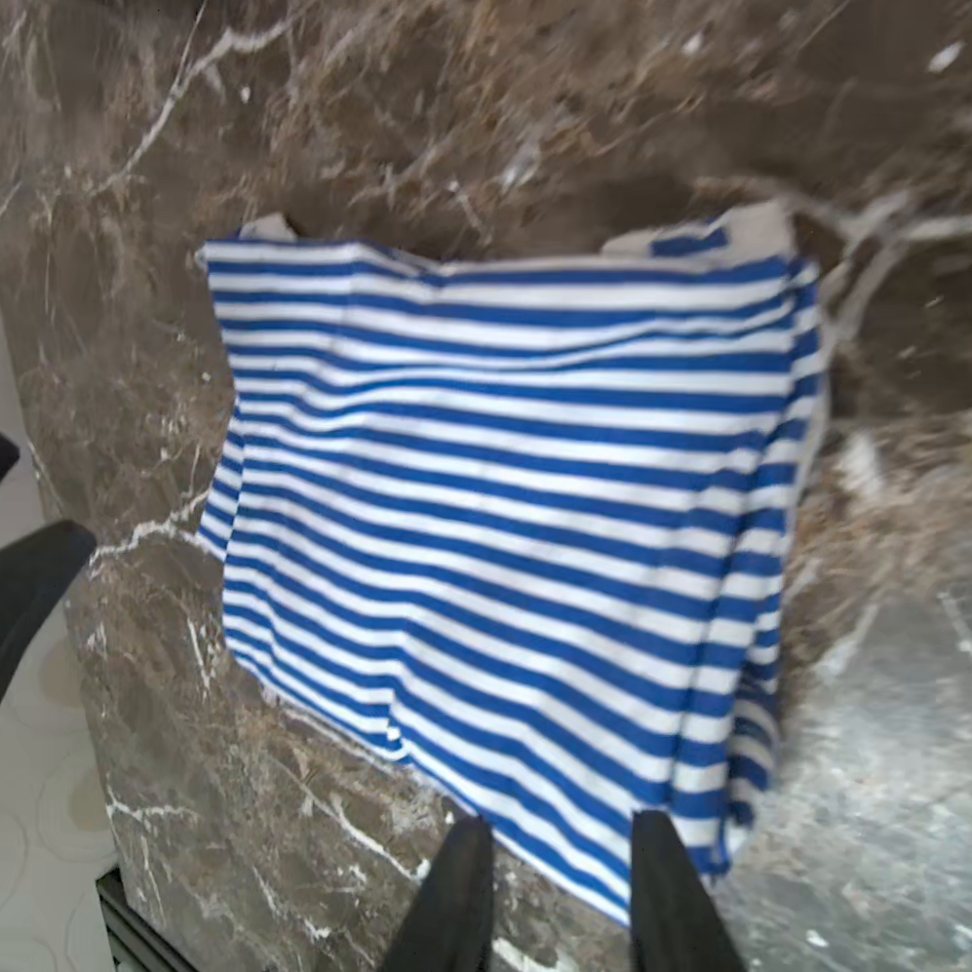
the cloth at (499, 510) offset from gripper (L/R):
left by 0.7 in
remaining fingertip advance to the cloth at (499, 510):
3.9 in
